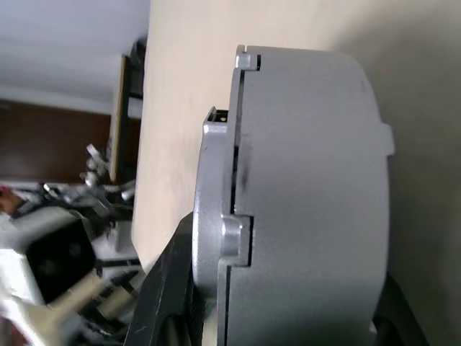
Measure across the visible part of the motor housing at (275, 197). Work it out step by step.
Actual size: about 3.9 cm
Edge pixels: (195, 193), (388, 204)
Size in the image = sqrt((388 - 195)^2 + (204 - 193)^2) = 193 px
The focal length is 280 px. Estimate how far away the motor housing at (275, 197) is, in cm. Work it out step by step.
Depth = focal length * actual size / size in the image = 280 * 3.9 / 193 = 5.7 cm
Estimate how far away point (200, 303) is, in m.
0.068
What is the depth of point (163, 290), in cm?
6.4
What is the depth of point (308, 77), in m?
0.065
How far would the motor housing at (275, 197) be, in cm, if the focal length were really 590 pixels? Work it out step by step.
Depth = focal length * actual size / size in the image = 590 * 3.9 / 193 = 11.9 cm
